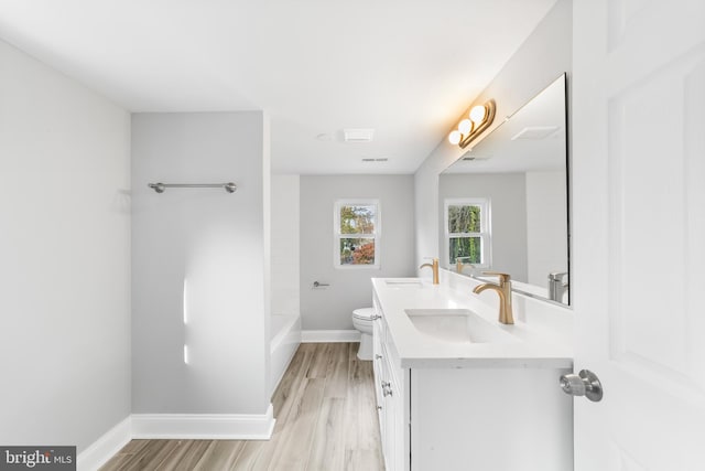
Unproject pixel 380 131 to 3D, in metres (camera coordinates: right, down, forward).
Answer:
(0.22, -0.82, 2.71)

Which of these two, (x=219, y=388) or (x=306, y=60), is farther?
(x=219, y=388)

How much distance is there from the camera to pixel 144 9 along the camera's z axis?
1310 millimetres

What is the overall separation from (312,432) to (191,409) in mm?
830

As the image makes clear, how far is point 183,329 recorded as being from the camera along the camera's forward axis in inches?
90.6

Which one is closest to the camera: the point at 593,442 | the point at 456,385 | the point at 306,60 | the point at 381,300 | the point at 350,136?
the point at 593,442

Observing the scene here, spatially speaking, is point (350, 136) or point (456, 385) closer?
point (456, 385)

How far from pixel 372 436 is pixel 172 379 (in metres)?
1.39

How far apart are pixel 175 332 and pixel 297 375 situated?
1.37 metres

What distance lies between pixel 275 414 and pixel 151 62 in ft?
7.85

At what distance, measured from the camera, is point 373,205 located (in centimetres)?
447

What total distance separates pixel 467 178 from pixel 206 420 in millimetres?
2393

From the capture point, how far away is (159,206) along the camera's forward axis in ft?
7.59

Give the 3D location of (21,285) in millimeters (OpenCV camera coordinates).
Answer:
(-1508, 226, 1552)

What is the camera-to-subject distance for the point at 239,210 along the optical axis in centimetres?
231

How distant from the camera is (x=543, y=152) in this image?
1449 mm

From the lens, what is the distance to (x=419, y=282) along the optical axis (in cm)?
329

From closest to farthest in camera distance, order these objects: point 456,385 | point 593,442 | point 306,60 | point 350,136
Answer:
point 593,442 → point 456,385 → point 306,60 → point 350,136

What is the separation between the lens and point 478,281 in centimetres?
216

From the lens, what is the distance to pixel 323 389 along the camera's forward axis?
2945 mm

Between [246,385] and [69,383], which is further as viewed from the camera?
[246,385]

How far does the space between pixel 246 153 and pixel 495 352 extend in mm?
1938

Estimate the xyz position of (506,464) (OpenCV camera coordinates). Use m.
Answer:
(0.49, 0.74, 1.10)
